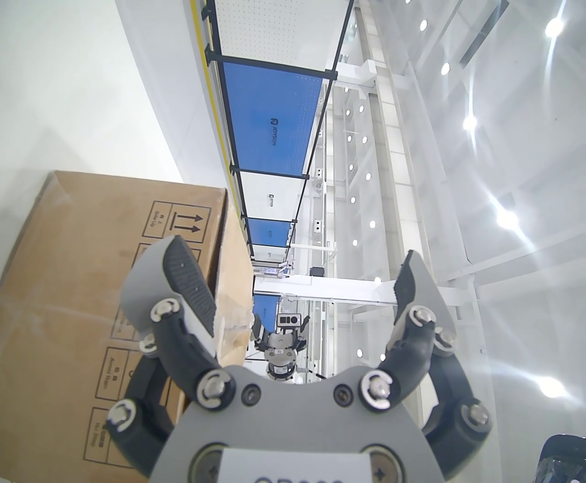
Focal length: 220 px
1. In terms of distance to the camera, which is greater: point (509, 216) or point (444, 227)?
point (444, 227)
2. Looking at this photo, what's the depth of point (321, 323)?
about 6.44 m
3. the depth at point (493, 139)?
about 3.56 m
